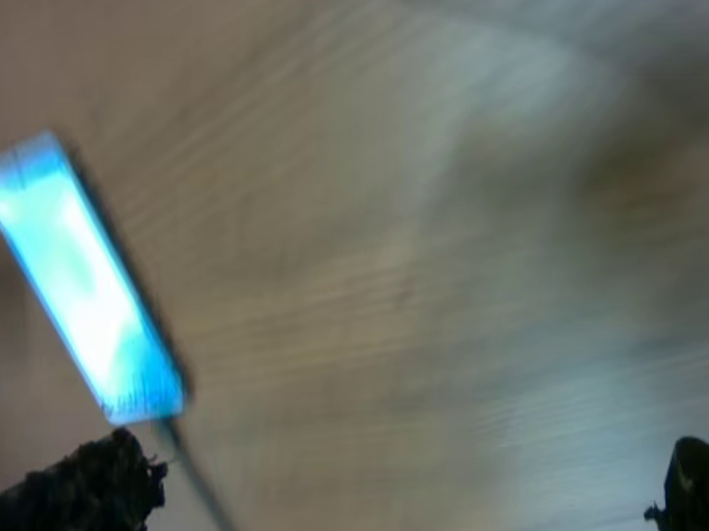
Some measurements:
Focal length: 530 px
Operator: So how far away from us is the phone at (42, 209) in this picture?
Robot: Roughly 289 millimeters from the viewpoint.
Operator: Left or right of the gripper: the phone?
Robot: The answer is left.
